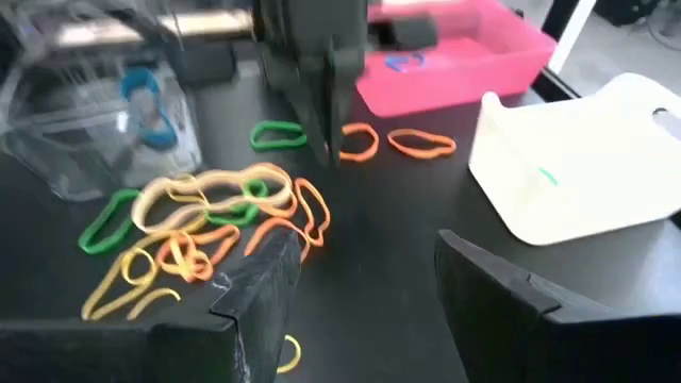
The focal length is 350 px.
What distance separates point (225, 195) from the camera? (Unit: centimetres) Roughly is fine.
The depth is 35 centimetres.
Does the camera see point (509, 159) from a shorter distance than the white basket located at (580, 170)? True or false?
True
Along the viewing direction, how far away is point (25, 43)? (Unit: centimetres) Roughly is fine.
Close to 45 centimetres.
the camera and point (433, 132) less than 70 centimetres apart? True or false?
True
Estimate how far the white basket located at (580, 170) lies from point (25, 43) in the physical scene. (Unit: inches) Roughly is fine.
approx 28 inches
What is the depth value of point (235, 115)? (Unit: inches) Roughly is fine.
That's 17 inches.
